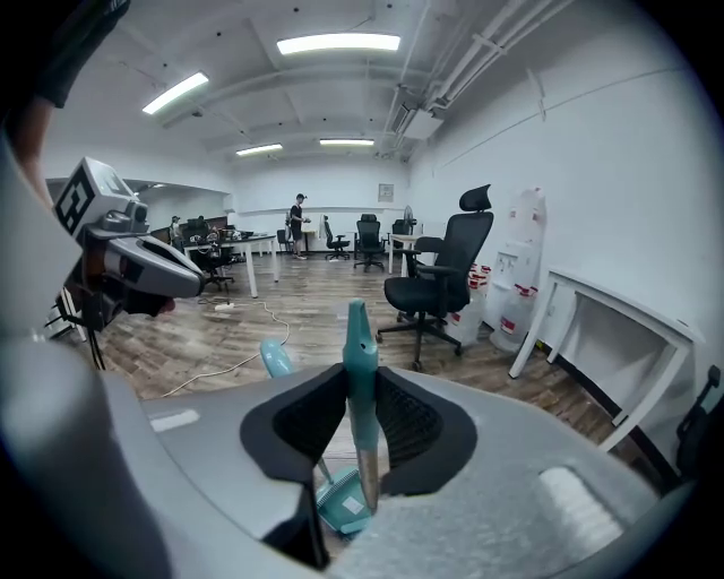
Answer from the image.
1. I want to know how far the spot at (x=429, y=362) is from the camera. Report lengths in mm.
It's 1098 mm away.
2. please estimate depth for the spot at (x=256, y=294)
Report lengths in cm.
205.7 cm.
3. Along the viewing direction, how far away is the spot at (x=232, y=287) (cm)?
Estimated at 235.6 cm.
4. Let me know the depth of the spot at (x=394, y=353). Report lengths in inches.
About 47.3 in from the camera.
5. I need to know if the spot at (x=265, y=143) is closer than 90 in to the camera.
no
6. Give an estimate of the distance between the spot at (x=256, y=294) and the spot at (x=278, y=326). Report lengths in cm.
That's roughly 88.5 cm.
